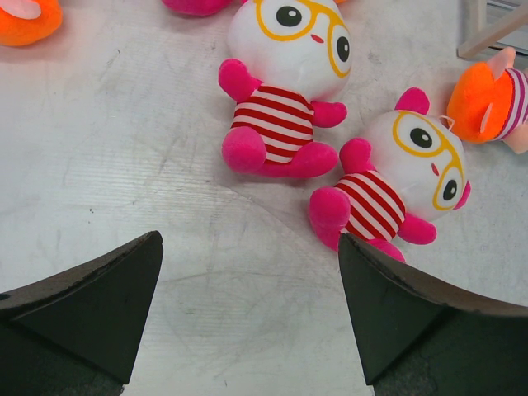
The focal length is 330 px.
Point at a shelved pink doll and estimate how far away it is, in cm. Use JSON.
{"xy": [406, 177], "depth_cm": 30.1}
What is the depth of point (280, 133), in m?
0.290
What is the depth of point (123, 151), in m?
0.316
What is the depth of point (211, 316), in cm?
32.4
